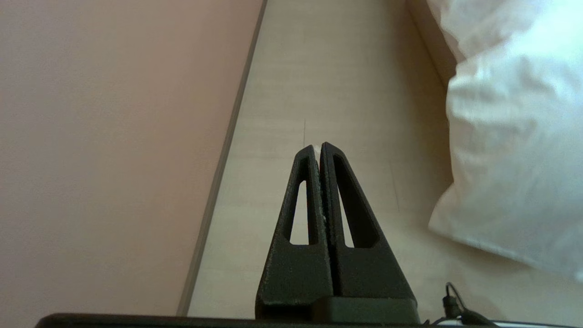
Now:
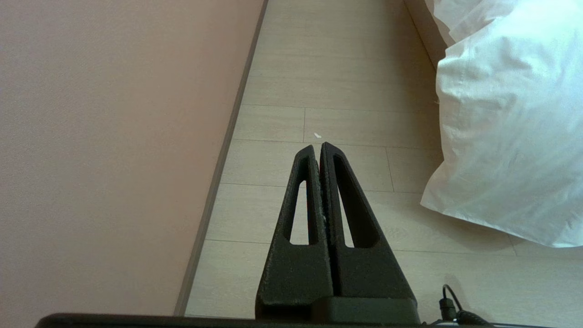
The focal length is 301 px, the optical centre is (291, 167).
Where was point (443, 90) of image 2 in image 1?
[454, 113]
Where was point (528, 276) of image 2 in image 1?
[546, 303]
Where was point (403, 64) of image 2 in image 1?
[406, 71]
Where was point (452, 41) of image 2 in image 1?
[462, 55]
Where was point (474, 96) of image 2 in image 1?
[488, 120]
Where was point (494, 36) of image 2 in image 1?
[511, 55]
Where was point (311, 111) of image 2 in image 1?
[311, 123]
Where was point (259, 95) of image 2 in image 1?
[257, 106]
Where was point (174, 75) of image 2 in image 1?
[161, 98]
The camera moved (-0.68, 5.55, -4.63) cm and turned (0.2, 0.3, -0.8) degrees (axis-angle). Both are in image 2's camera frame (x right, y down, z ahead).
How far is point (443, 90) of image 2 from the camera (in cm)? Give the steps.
Match in image 1: (454, 113)
Lens distortion: small
With the camera's turn undone = (454, 113) rotated by (-0.2, -0.3, 0.8) degrees = (453, 116)
Disparity in y = 116 − 90 = 26 px
Pixels from centre = 116 − 167 = -51 px
Depth = (focal length × move down − pixels from centre × move ahead) ÷ disparity = (301 × 5.55 − (-51) × (-4.63)) ÷ 26 = (1670.55 − 236.13) ÷ 26 = 1434.42 ÷ 26 = 55.2 cm
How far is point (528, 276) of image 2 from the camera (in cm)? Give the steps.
Match in image 1: (546, 303)
Lens distortion: small
With the camera's turn undone = (546, 303) rotated by (-0.2, -0.3, 0.8) degrees = (542, 307)
Disparity in y = 307 − 276 = 31 px
Pixels from centre = 307 − 167 = 140 px
Depth = (focal length × move down − pixels from centre × move ahead) ÷ disparity = (301 × 5.55 − 140 × (-4.63)) ÷ 31 = (1670.55 − (-648.2)) ÷ 31 = 2318.75 ÷ 31 = 74.8 cm
